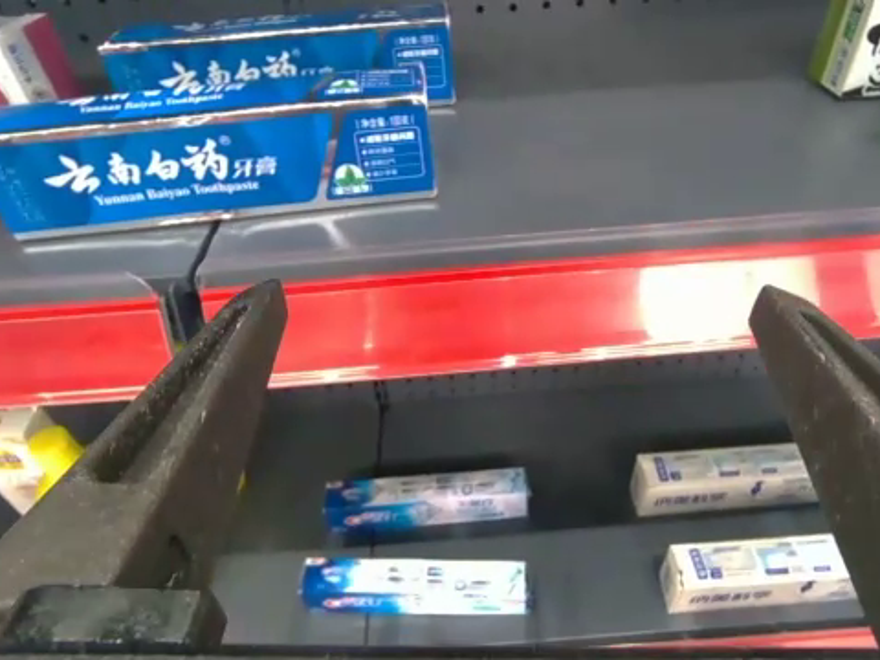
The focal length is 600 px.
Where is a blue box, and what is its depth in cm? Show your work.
Location: (395, 503)
Opposite edges: (325, 509), (529, 493)
Size in pixels = sqrt((529 - 325)^2 + (509 - 493)^2) = 205 px
Real size ≈ 21.0 cm
Distance from the camera = focal length * real size / size in pixels = 600 * 21.0 / 205 = 61.5 cm
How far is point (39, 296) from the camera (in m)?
0.228
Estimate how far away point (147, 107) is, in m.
0.233
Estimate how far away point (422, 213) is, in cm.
25.4
